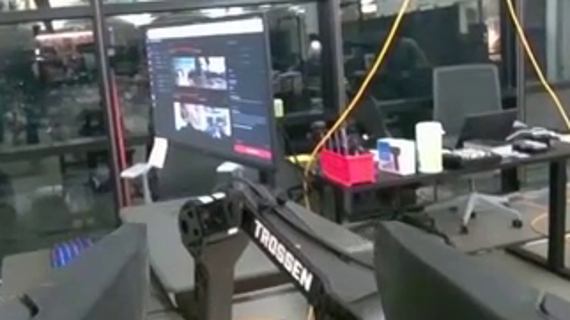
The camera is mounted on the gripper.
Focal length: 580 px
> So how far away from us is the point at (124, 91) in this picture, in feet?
12.0 ft
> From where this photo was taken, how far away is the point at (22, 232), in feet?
11.6 ft
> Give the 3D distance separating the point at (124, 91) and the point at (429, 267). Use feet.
12.3 ft
